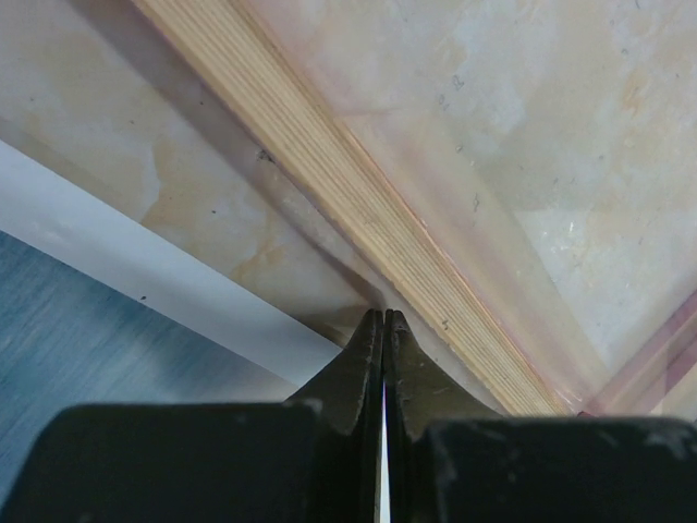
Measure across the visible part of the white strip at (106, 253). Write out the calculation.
Actual span ≈ 1.7 cm
Edge pixels: (93, 276), (128, 218)
Span in pixels = √((128 - 93)² + (276 - 218)²) = 68 px
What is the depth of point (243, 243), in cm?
12.6
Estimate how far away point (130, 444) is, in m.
0.032
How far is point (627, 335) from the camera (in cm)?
21.9
